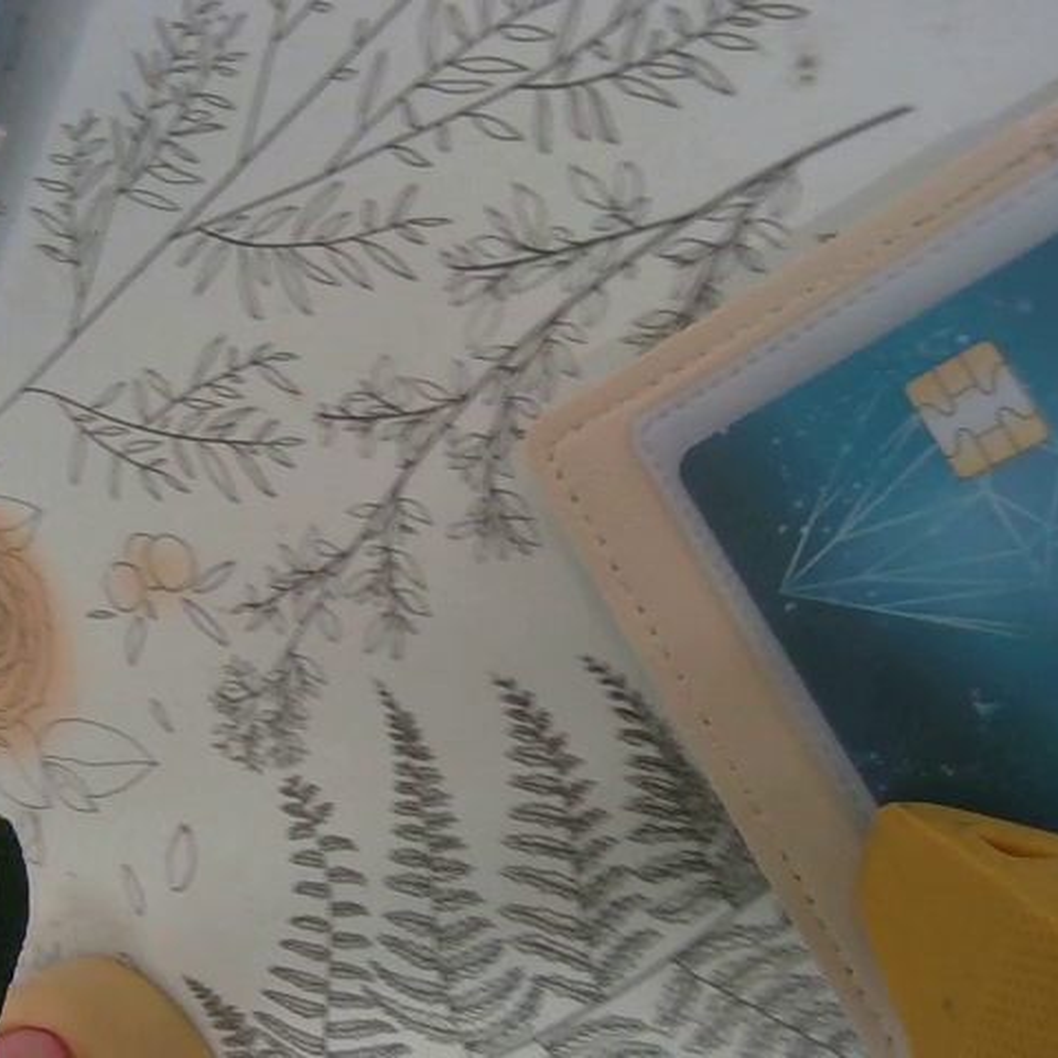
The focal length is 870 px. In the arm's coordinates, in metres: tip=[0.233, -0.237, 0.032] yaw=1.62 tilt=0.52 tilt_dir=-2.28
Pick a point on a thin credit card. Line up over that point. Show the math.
Thin credit card: pixel (922, 512)
Going straight down, the gripper lands at: (513, 768)
Error right in the picture ≈ 0.047 m
Error up in the picture ≈ 0.036 m
Picture right, in the arm's axes = (cos(yaw), sin(yaw)) = (cos(1.62), sin(1.62)) = (-0.049, 0.999)
Picture up, in the arm's axes = (-sin(yaw), cos(yaw)) = (-0.999, -0.049)
Move = error right * picture right + error up * picture up = 0.047 * (-0.049, 0.999) + 0.036 * (-0.999, -0.049) = (-0.038, 0.045) m
Target = tip + move = (0.233, -0.237) + (-0.038, 0.045) = (0.195, -0.192) m
Length of the move = sqrt((-0.038)^2 + 0.045^2) = 0.059 m
Lined up before the move (within 0.02 m)? 0.059 >= 0.02, so no
